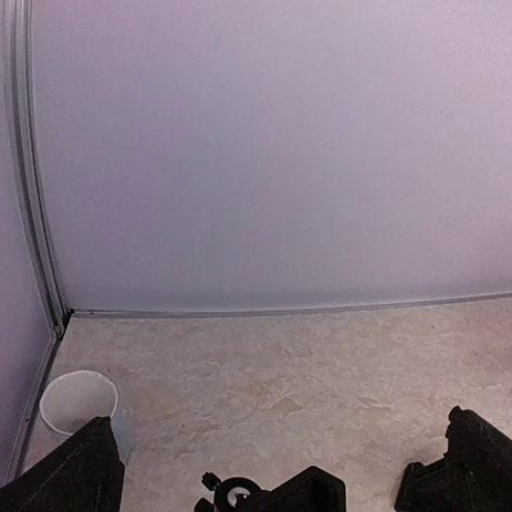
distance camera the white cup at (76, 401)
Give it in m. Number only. 0.359
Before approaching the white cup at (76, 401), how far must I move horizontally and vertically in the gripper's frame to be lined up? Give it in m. left: 0.215 / down: 0.219
